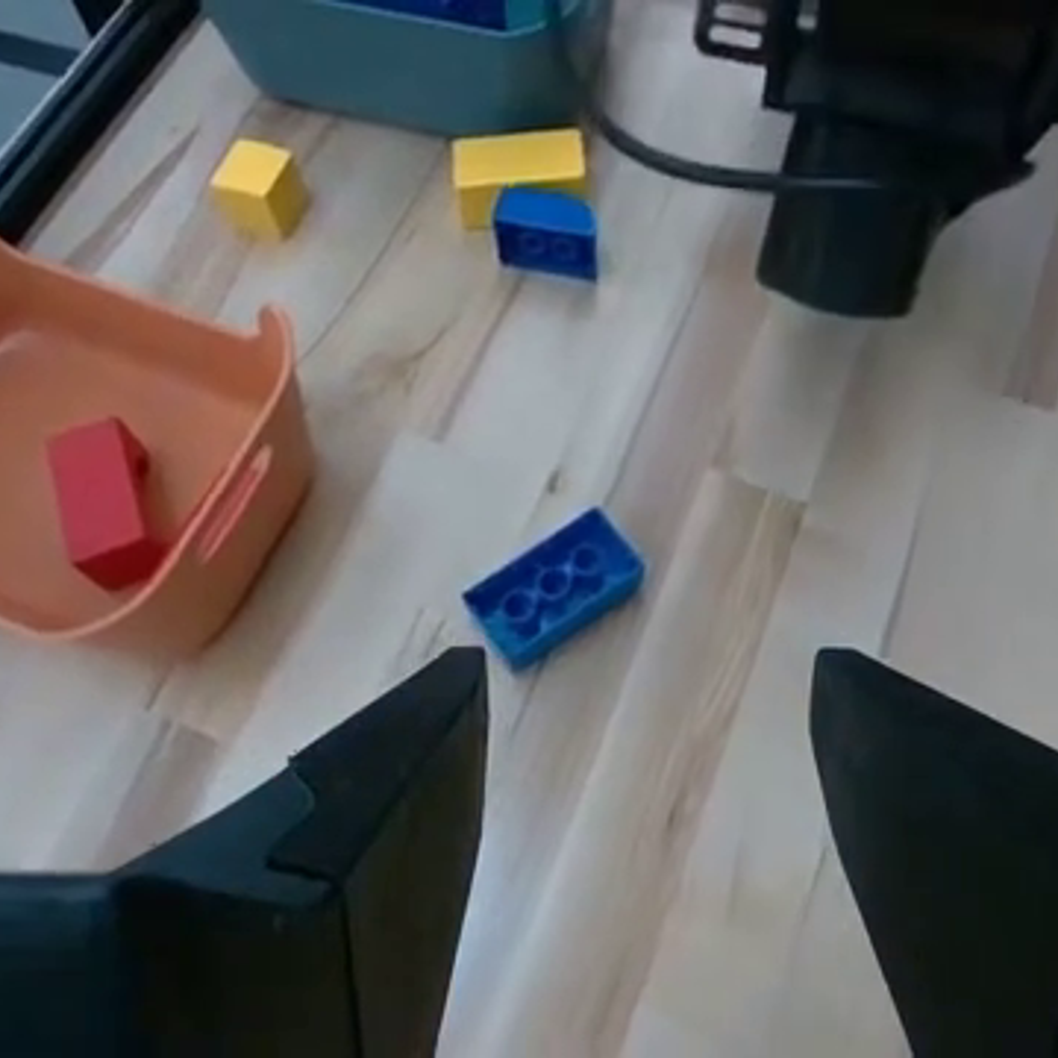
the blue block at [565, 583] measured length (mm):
66
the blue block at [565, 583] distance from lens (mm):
368
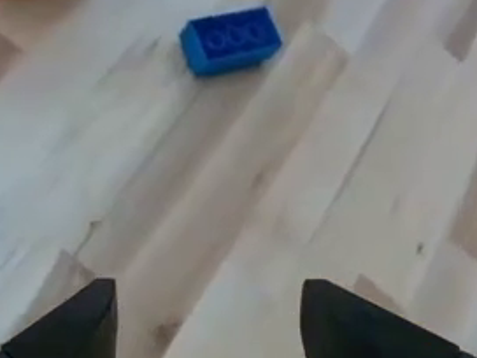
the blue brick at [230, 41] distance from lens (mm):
380
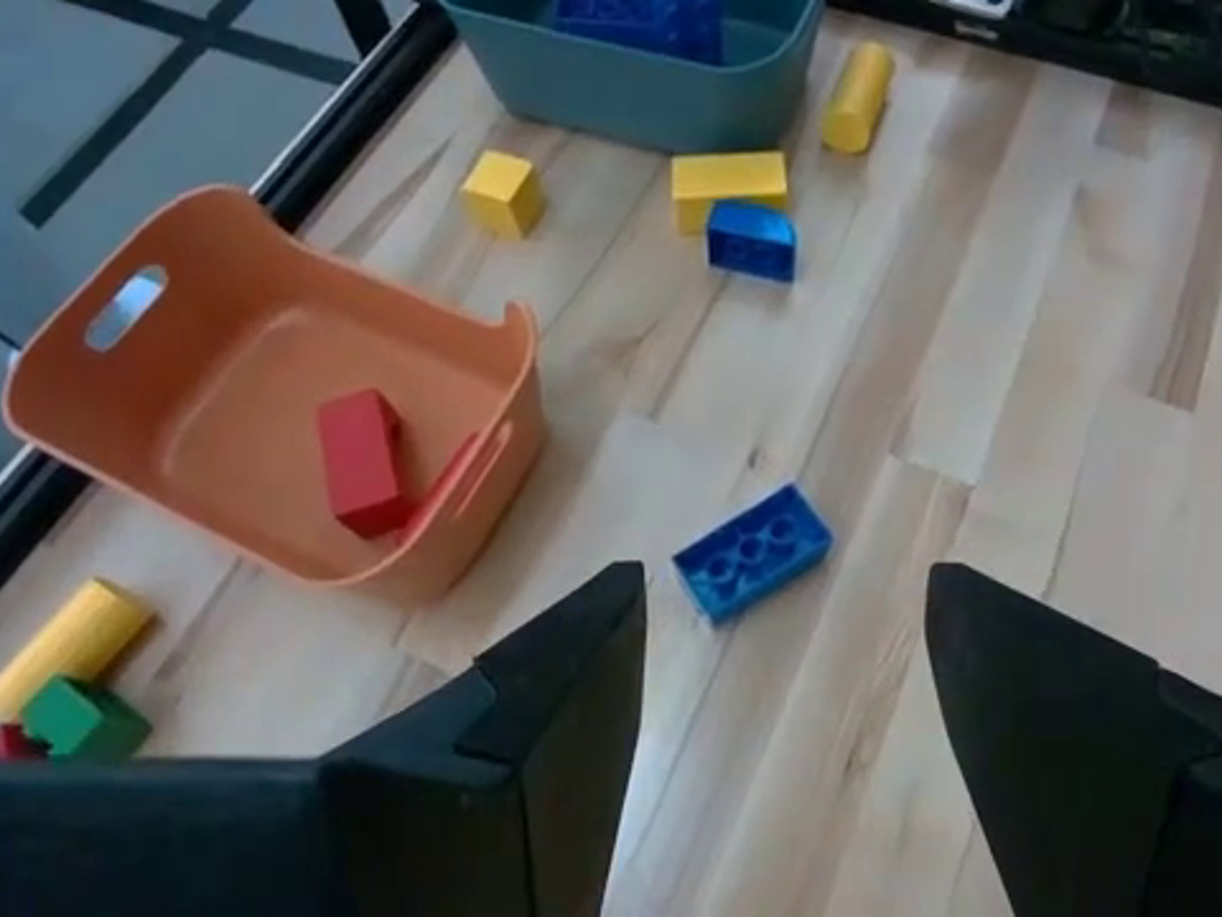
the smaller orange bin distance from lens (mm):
414
